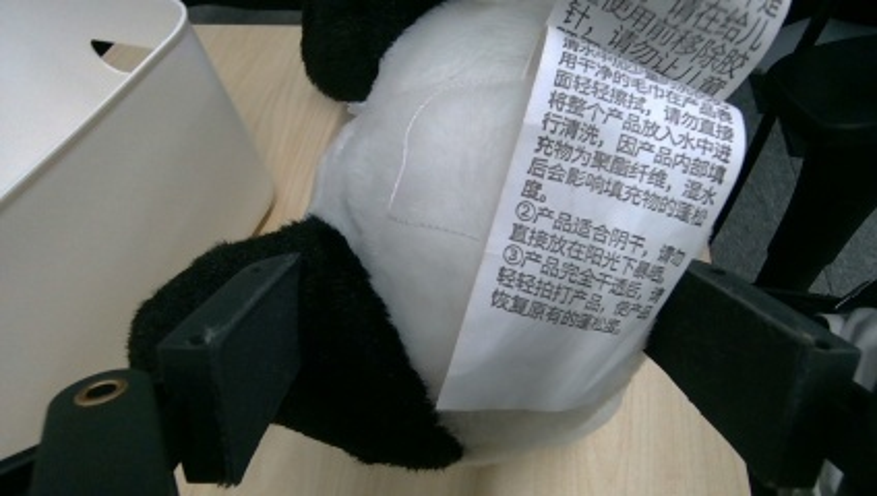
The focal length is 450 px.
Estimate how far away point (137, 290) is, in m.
0.244
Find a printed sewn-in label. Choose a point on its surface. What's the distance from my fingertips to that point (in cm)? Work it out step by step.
Where the fingertips would meet: at (476, 277), depth ≈ 11.4 cm
Printed sewn-in label: at (629, 149), depth ≈ 9.3 cm
Ahead = object depth − fingertip depth = 9.3 − 11.4 = -2.1 cm
Right of the fingertips ≈ 3.0 cm
Down from the fingertips ≈ -2.8 cm
Straight-line distance = √(ahead² + right² + down²) = √((-2.1)² + 3.0² + (-2.8)²) = 4.6 cm
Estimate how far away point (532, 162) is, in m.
0.092
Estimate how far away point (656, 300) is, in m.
0.090
